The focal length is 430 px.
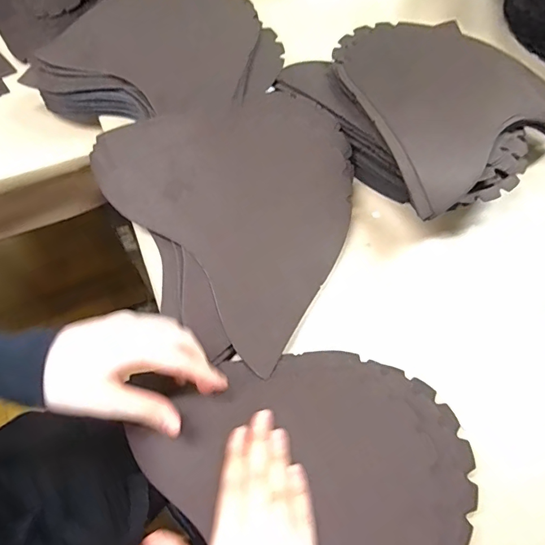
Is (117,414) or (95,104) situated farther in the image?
(95,104)

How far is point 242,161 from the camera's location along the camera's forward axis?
44.6 cm

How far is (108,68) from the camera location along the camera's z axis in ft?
1.534

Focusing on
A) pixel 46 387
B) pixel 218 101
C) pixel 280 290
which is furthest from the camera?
pixel 218 101

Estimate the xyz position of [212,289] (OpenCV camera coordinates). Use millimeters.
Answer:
(-58, 16, 410)

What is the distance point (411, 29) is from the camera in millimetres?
511

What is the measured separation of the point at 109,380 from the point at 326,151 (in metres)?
0.304

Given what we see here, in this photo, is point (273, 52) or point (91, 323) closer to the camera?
point (91, 323)

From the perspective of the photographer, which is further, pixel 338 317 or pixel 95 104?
pixel 95 104

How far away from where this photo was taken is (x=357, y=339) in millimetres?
423

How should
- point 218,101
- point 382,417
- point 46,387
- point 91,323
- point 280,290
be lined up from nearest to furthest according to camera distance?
point 46,387 → point 91,323 → point 382,417 → point 280,290 → point 218,101

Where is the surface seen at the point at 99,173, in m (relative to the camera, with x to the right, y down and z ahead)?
(-0.180, -0.103, 0.434)

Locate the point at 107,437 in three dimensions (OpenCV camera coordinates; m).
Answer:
(-0.183, 0.182, 0.482)

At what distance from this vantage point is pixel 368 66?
1.528 feet

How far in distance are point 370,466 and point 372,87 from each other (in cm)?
35.7

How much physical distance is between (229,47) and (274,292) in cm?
29.1

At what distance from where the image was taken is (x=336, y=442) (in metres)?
0.356

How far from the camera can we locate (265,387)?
1.216 feet

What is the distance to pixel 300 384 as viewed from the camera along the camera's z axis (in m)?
0.373

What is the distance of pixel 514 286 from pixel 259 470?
1.056 ft

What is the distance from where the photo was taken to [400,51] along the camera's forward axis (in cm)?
48.3

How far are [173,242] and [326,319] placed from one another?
0.553 ft

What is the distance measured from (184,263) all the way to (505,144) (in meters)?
0.342
